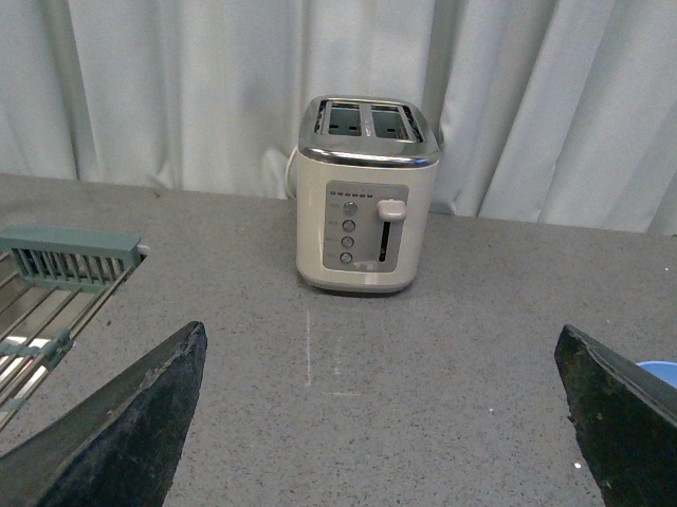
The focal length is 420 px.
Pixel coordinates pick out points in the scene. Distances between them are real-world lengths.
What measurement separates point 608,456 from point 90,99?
0.783m

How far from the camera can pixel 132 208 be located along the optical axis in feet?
2.261

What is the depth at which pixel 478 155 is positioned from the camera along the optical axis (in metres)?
0.660

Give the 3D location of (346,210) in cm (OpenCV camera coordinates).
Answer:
(0.9, -5.2, 44.4)

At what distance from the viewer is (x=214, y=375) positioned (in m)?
0.405

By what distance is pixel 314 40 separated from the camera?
0.587 metres

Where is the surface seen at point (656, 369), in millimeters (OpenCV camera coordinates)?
(289, 100, 380)

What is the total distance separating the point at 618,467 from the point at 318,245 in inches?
15.94

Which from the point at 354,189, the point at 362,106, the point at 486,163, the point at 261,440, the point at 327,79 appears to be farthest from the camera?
the point at 486,163

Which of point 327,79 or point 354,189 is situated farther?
point 327,79

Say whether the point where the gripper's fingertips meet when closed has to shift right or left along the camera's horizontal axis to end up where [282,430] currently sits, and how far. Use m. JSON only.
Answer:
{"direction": "left", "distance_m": 0.057}

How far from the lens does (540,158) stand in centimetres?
63.8

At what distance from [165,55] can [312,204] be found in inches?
15.32

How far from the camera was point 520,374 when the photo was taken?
43.0 cm

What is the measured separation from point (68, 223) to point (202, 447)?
1.554 ft

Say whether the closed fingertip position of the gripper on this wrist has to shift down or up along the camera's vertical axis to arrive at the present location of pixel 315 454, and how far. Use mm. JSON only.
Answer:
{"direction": "down", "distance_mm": 141}

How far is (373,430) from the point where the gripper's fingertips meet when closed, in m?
0.294

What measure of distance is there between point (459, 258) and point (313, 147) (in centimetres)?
29.8

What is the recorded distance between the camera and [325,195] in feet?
1.439

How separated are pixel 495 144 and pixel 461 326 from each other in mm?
323

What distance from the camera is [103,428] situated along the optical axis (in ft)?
0.213

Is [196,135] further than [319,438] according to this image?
Yes

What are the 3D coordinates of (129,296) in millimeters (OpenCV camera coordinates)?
(-249, 44, 502)

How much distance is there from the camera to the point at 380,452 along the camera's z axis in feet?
1.142

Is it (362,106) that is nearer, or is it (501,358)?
(501,358)

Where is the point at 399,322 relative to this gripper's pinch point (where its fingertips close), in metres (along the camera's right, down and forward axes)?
(0.060, 0.054, 0.384)

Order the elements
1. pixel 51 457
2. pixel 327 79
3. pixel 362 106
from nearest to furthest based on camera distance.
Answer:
1. pixel 51 457
2. pixel 362 106
3. pixel 327 79
